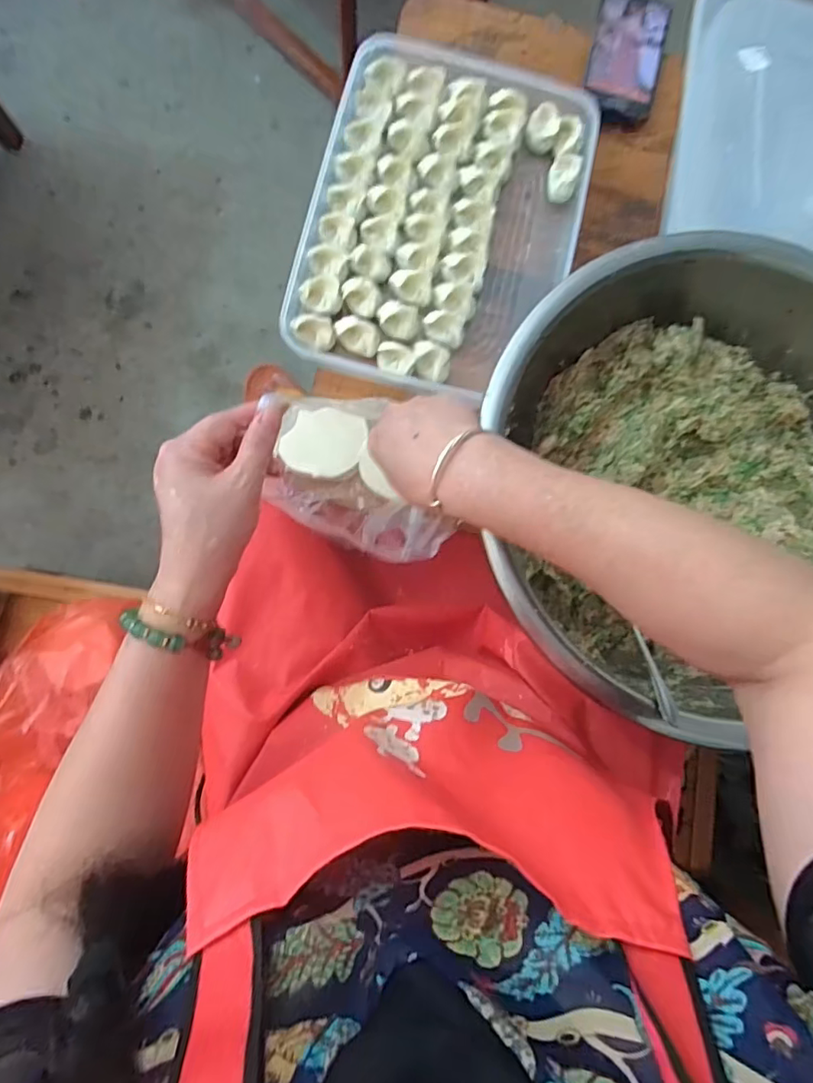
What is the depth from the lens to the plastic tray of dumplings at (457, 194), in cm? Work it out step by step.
Opposite edges: (493, 62), (399, 388)
Real size parallel to the image plane ≈ 34.2 cm
Size in the image = sqrt((493 - 399)^2 + (388 - 62)^2) = 339 px
Focal length ≈ 550 px
Distance = focal length * real size / size in the image = 550 * 34.2 / 339 = 55.5 cm
